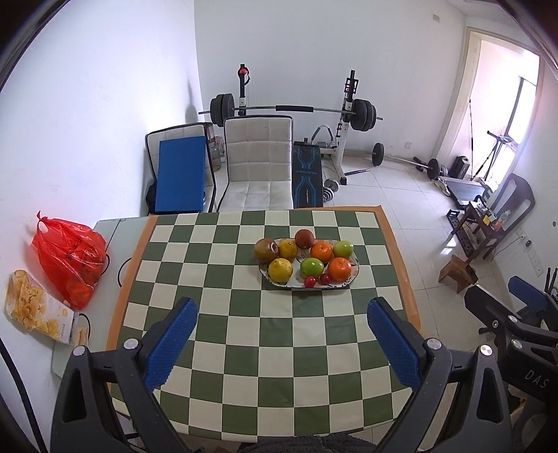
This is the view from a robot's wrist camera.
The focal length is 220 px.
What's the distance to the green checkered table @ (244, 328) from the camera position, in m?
around 0.477m
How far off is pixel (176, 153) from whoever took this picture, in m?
around 1.041m
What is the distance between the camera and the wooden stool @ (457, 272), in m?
around 1.169m
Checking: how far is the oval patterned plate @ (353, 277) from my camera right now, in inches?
around 21.4in
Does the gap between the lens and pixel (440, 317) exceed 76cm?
yep
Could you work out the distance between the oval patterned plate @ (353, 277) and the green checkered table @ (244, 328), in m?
around 0.309m
